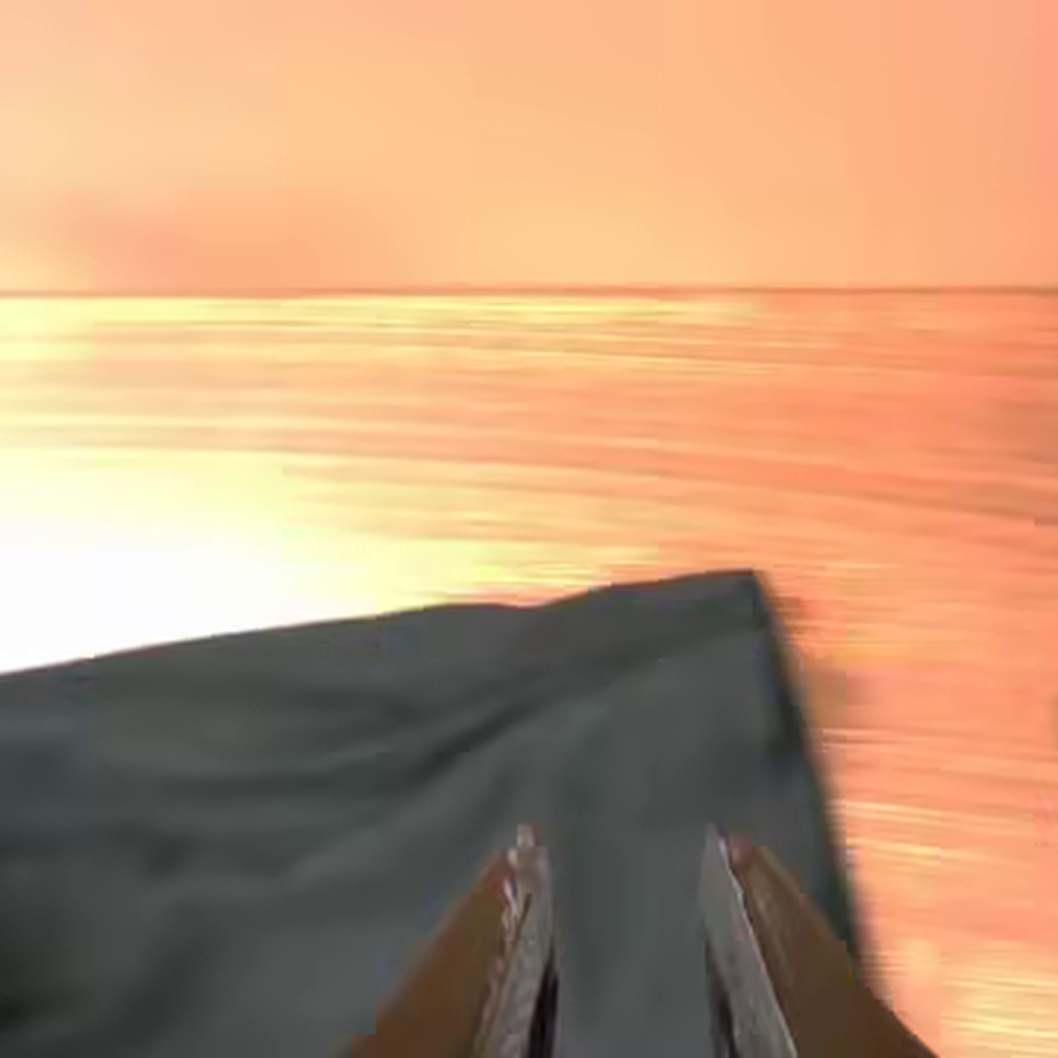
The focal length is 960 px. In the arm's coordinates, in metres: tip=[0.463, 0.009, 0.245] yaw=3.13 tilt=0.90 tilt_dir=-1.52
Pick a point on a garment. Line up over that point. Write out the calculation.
Garment: pixel (307, 794)
Where the gripper would land: (703, 972)
Offset right in the image ≈ -0.150 m
Offset up in the image ≈ 0.060 m
Image right, in the arm's axes = (cos(yaw), sin(yaw)) = (cos(3.13), sin(3.13)) = (-1.000, 0.012)
Image up, in the arm's axes = (-sin(yaw), cos(yaw)) = (-0.012, -1.000)
Move = offset right × image right + offset up × image up = -0.150 × (-1.000, 0.012) + 0.060 × (-0.012, -1.000) = (0.149, -0.062) m
New position = tip + move = (0.463, 0.009) + (0.149, -0.062) = (0.612, -0.053) m
Length of the move = √(0.149² + (-0.062)²) = 0.161 m
Lined up to begin with (within 0.02 m)? 0.161 ≥ 0.02, so no
